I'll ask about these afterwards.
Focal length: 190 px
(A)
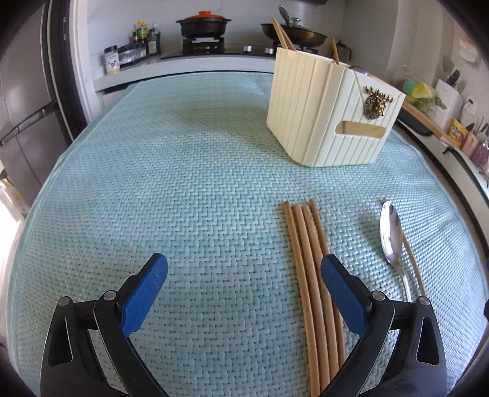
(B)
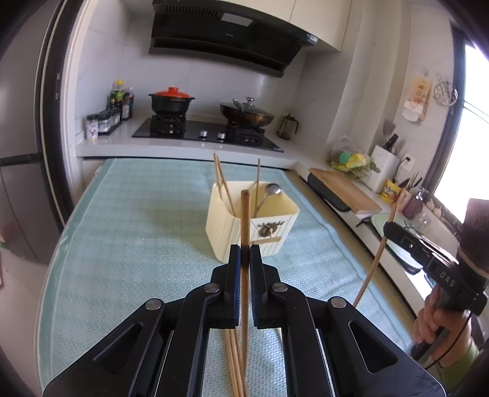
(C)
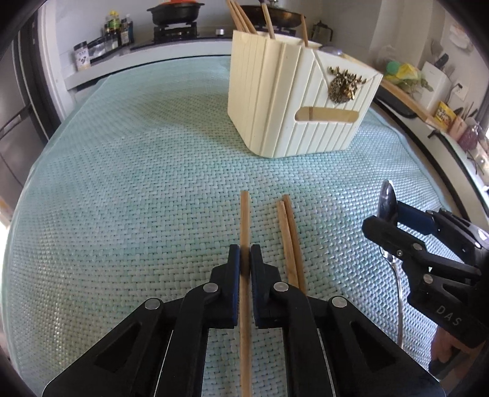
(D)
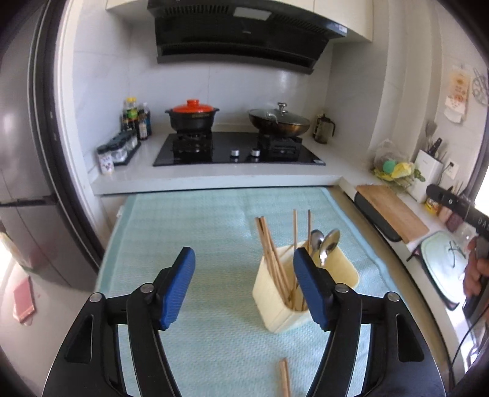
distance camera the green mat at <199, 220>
around 53.6 centimetres
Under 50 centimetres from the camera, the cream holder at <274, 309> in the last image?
yes
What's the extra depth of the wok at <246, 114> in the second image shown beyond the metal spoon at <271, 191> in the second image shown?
around 43.3 centimetres
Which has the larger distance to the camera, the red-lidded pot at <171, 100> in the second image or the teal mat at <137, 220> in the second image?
the red-lidded pot
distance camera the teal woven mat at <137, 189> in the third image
around 16.4 centimetres
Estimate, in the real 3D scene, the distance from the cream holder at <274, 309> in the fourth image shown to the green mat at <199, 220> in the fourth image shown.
around 34.5 centimetres
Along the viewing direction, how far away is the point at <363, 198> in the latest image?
around 60.6 centimetres
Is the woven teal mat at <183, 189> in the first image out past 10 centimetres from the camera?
yes
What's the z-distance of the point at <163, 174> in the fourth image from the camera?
around 61.7 centimetres
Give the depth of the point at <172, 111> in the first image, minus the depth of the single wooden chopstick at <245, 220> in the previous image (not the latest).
15.2 centimetres
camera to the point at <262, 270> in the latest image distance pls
around 29.8 centimetres
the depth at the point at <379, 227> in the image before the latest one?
around 10.6 centimetres
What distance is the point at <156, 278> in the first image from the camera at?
around 9.2 centimetres
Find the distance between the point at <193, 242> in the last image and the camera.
around 46.7 centimetres
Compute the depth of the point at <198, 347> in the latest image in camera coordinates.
around 26.3 centimetres
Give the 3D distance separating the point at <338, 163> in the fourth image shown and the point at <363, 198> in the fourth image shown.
around 30.3 centimetres
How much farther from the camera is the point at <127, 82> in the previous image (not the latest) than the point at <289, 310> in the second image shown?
27.1 centimetres
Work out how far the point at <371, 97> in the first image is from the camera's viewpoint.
around 14.0 centimetres
